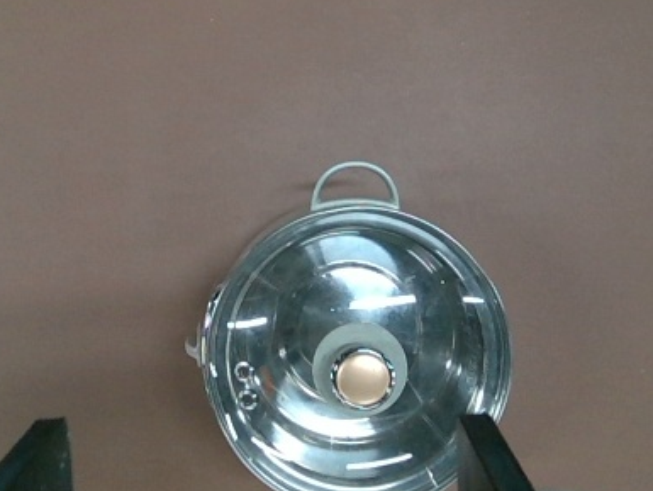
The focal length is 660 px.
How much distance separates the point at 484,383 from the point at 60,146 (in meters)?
0.455

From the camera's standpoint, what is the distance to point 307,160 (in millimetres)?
648

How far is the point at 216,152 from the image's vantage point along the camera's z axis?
0.645 m

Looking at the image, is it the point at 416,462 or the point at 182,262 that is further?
the point at 182,262

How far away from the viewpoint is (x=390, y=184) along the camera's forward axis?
644 mm

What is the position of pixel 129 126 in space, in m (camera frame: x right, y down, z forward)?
(-0.196, -0.119, 0.641)

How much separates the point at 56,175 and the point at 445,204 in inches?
15.25

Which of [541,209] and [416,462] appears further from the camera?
[541,209]

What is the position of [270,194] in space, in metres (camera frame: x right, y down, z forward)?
(-0.056, -0.051, 0.649)

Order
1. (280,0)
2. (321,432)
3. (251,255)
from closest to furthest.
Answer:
1. (251,255)
2. (321,432)
3. (280,0)

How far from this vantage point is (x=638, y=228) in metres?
0.663

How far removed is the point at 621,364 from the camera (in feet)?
2.199

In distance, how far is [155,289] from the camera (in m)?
0.651

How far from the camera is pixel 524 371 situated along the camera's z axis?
0.667 metres

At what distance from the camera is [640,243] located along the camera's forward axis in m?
0.664

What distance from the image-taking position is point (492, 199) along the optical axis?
0.656 m

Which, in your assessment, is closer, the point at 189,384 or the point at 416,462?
the point at 416,462

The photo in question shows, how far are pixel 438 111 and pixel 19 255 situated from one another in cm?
44.1

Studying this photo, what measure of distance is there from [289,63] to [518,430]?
1.406ft

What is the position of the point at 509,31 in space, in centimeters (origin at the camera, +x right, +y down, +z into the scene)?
(18.4, -21.5, 64.7)

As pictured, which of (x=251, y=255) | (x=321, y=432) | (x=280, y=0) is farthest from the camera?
(x=280, y=0)

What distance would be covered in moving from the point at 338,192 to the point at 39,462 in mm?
530

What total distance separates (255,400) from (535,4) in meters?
0.466
